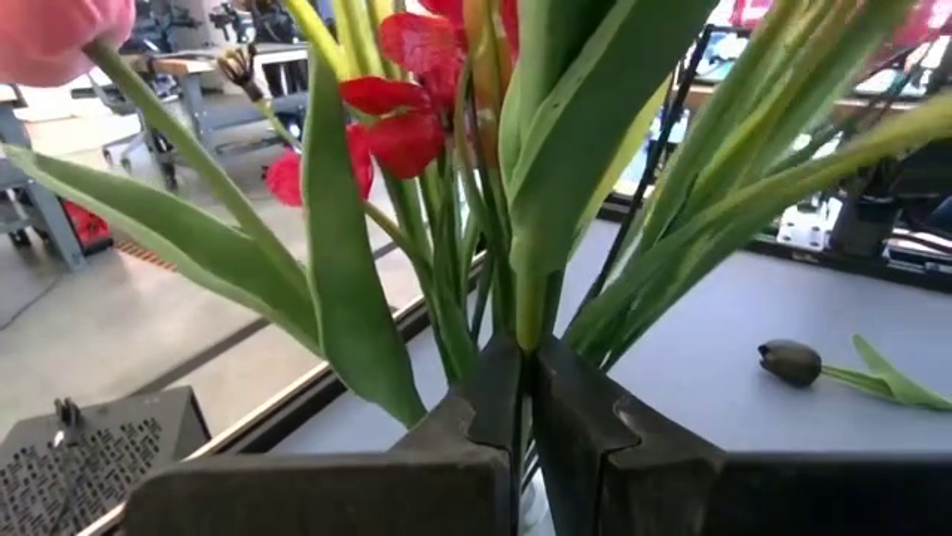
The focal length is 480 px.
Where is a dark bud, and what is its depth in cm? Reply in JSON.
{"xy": [792, 359], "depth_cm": 39.6}
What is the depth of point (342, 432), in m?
0.36
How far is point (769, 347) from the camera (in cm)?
40.8
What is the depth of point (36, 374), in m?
1.61
